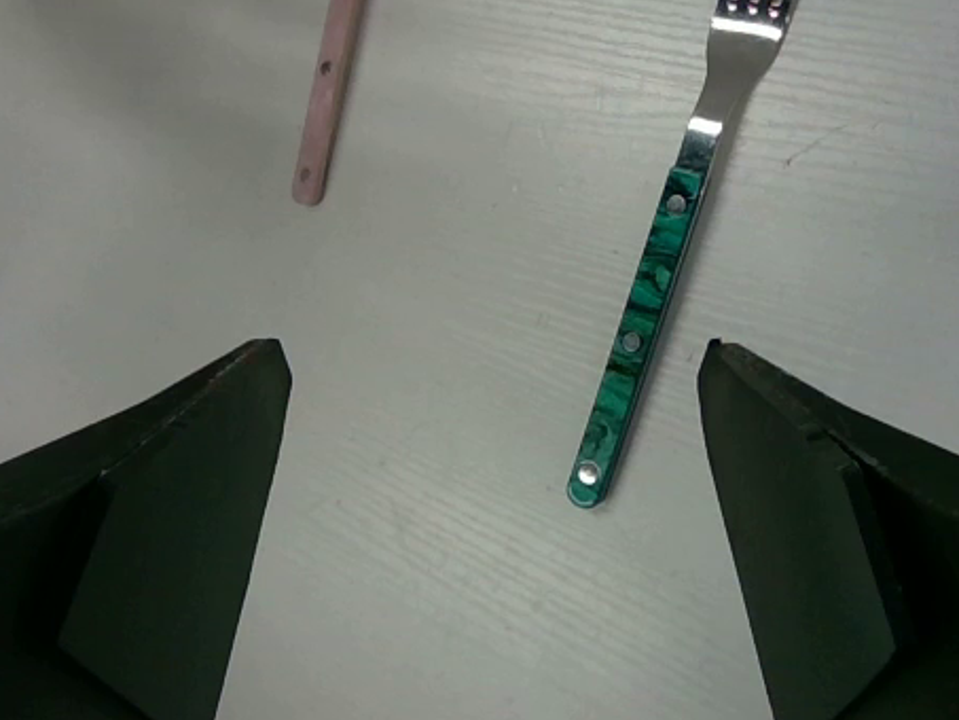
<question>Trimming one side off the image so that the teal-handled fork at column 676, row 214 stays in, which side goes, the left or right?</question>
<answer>left</answer>
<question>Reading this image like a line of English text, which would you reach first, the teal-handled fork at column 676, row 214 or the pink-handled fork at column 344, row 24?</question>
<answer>the pink-handled fork</answer>
